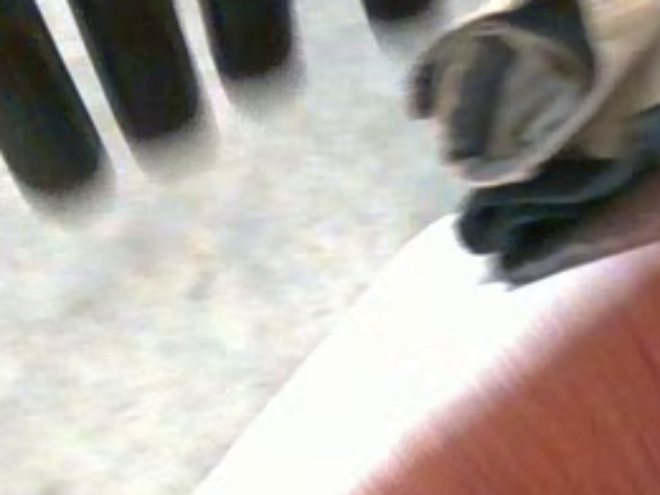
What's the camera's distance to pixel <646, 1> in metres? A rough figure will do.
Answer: The range from the camera to pixel <646, 1> is 0.48m.
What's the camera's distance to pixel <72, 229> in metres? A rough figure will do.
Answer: The range from the camera to pixel <72, 229> is 0.75m.
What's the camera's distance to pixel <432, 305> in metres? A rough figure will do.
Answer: The range from the camera to pixel <432, 305> is 0.71m.
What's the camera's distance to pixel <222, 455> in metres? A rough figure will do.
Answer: The range from the camera to pixel <222, 455> is 0.76m.
